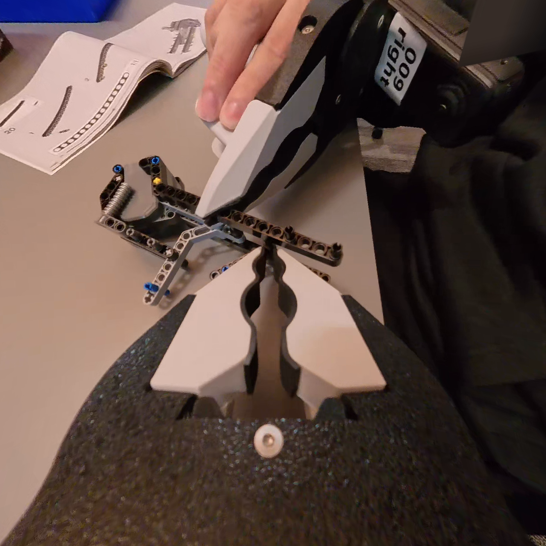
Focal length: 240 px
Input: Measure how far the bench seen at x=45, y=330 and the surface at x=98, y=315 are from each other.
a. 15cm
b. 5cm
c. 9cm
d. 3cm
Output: d
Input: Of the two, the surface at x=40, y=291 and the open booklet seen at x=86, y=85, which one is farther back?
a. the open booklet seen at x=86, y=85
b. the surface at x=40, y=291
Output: a
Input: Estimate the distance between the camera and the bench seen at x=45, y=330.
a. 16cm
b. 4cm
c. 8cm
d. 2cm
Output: a
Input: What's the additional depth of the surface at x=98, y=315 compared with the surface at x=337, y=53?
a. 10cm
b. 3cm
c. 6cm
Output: b
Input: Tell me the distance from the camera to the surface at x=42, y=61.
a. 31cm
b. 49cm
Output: a
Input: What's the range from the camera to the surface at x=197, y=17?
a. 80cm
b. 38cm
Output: b
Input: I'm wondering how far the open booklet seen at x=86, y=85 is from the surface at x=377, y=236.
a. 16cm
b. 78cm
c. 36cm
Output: c
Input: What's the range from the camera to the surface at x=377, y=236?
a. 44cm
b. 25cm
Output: b
